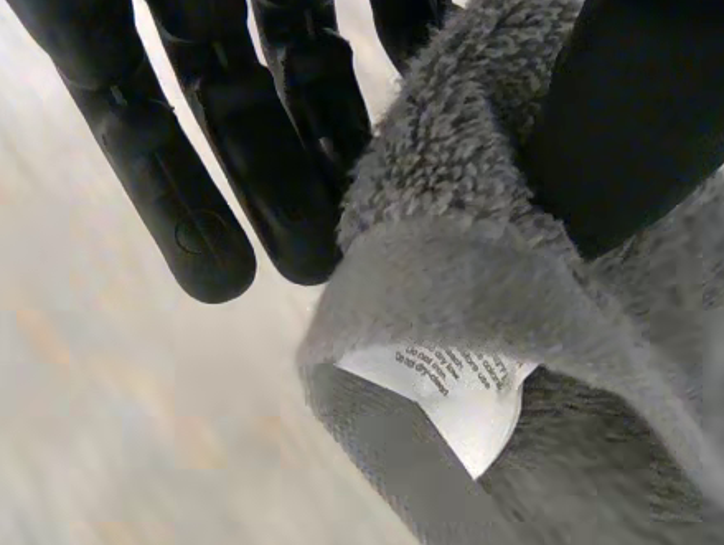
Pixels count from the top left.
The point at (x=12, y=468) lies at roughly 525 millimetres from the camera.
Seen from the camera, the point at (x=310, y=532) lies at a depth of 518 millimetres.
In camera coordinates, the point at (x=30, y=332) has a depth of 554 millimetres.
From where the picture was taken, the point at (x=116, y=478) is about 525 millimetres away.
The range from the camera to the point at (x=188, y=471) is 528 millimetres.
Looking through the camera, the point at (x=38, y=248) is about 573 millimetres away.
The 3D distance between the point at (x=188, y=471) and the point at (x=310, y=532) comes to 111 millimetres.
